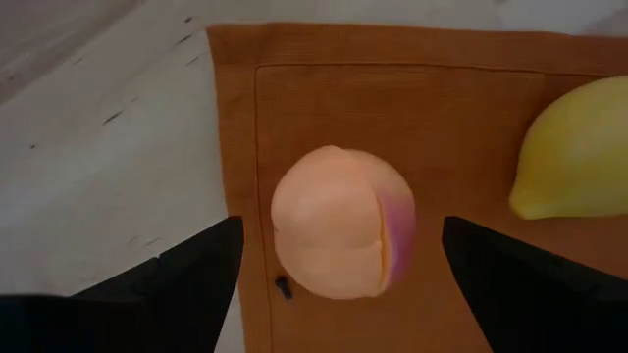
> If a strip of tape covers one side edge of the picture far enough to hide the round fruit @ <341, 235> but not the lemon, which edge is it on: left or right?
left
> If a robot mixed up left and right and fetched what it thought was the right one of the round fruit @ <341, 235> and the lemon in this image, which would it bring, the lemon or the round fruit @ <341, 235>?
the round fruit
> Suppose the image is rotated 180 degrees. Which of the round fruit @ <341, 235> or the lemon would end up nearer the bottom edge?
the lemon
